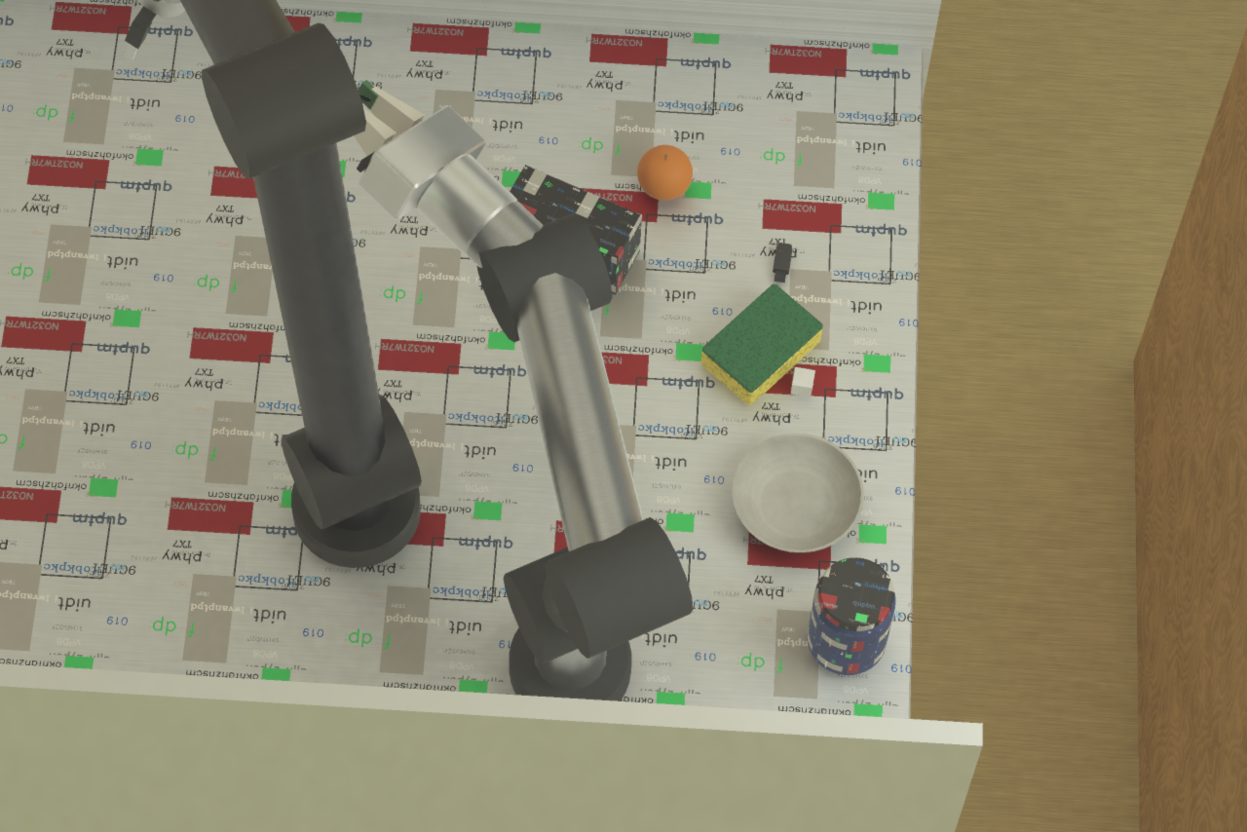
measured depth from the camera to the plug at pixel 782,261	12 feet
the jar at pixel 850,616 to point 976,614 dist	3 feet
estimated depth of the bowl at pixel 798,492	12 feet
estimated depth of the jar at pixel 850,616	11 feet
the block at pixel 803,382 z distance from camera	12 feet
